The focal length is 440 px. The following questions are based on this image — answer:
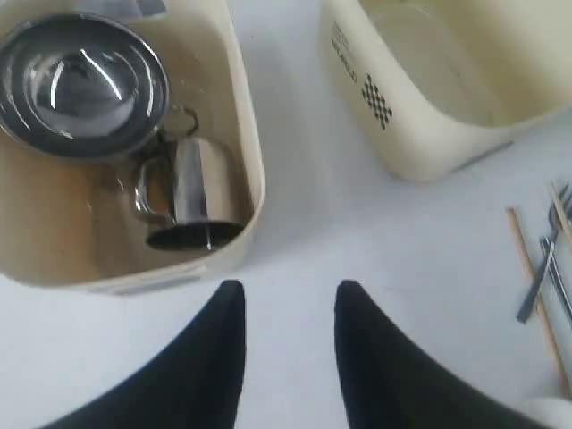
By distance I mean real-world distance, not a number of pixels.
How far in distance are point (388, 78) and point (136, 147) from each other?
20.2cm

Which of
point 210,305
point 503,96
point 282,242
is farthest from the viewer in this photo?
point 503,96

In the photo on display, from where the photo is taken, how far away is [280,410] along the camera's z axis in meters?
0.369

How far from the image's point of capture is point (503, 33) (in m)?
0.439

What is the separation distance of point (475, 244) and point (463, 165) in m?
0.080

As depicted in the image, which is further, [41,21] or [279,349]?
[279,349]

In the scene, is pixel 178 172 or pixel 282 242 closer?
pixel 178 172

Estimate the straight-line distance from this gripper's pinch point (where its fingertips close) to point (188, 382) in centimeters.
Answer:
5.2

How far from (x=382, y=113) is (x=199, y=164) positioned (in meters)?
0.169

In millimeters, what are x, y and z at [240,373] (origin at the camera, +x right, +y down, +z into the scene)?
(-11, 44, 110)

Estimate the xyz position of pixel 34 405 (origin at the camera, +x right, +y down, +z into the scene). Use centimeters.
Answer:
(-20.4, 17.2, 36.2)

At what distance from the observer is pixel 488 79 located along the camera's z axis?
1.570 feet

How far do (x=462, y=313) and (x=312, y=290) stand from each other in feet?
0.457

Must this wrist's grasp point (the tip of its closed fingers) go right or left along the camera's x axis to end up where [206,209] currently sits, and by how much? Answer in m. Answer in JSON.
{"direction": "left", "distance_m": 0.065}

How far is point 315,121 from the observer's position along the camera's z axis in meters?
0.475

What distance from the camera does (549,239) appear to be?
0.435 m

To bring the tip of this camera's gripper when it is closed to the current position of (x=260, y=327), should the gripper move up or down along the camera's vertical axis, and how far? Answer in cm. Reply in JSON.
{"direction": "down", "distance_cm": 8.7}

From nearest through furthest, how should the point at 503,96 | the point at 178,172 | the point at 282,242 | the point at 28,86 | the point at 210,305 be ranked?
the point at 210,305, the point at 28,86, the point at 178,172, the point at 282,242, the point at 503,96

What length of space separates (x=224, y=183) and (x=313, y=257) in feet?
0.372

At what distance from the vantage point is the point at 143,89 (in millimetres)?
326

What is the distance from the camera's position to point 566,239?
0.438 meters

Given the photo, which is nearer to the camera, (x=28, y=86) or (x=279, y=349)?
(x=28, y=86)

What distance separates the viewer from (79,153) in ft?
1.013

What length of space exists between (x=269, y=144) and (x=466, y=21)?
252 mm

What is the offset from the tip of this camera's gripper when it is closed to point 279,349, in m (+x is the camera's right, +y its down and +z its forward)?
(-0.007, 0.104, 0.268)

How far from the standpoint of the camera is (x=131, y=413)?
62 millimetres

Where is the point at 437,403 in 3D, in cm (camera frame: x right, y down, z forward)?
(2.2, 3.1, 6.5)
